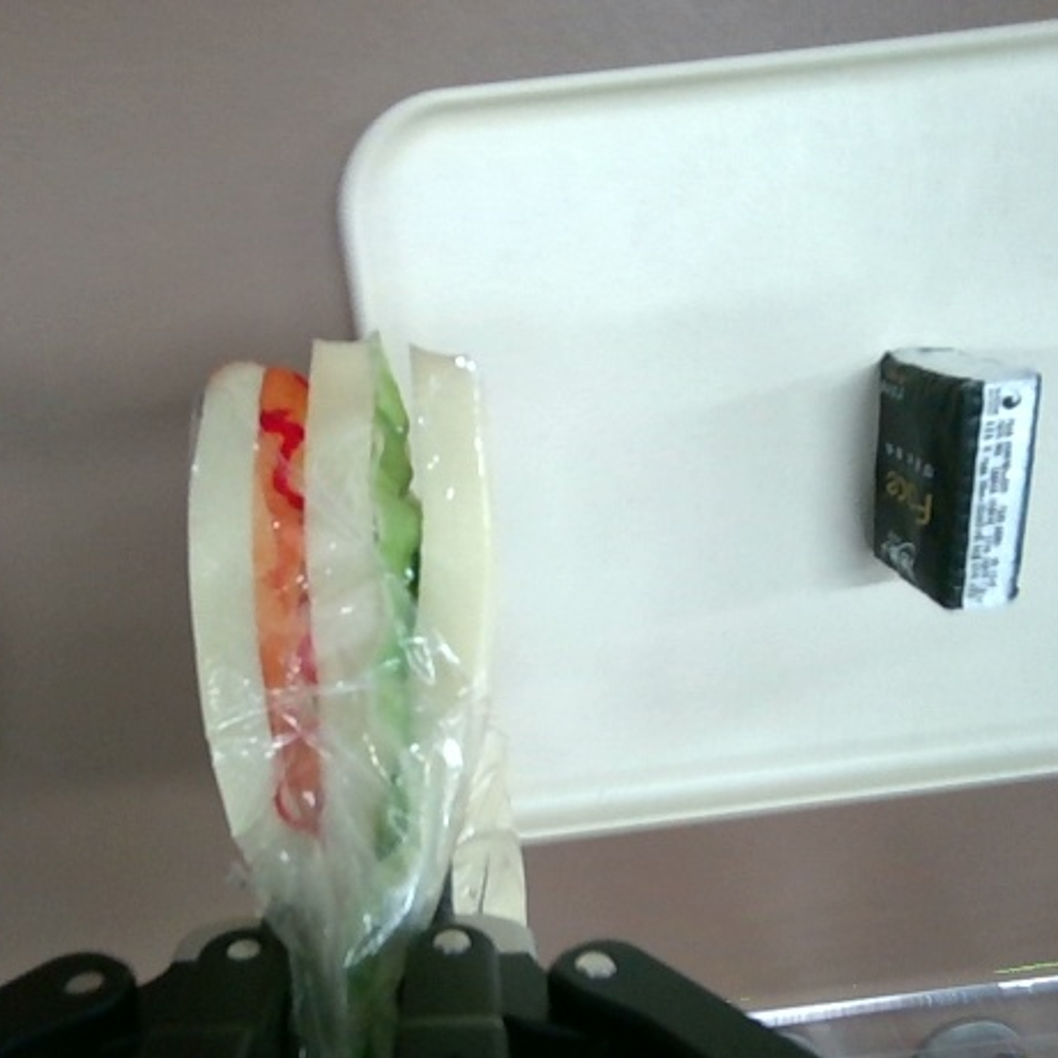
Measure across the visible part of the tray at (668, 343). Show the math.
Real size: about 27.4 cm
Edge pixels: (772, 55), (857, 796)
Size in the image = sqrt((857 - 772)^2 + (796 - 55)^2) = 746 px
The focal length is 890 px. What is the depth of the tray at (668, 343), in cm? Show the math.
Depth = focal length * real size / size in the image = 890 * 27.4 / 746 = 32.7 cm
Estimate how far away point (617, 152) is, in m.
0.28
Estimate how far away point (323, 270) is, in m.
0.29
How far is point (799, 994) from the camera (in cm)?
40.5
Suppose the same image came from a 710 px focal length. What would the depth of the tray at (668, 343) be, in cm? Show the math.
Depth = focal length * real size / size in the image = 710 * 27.4 / 746 = 26.1 cm
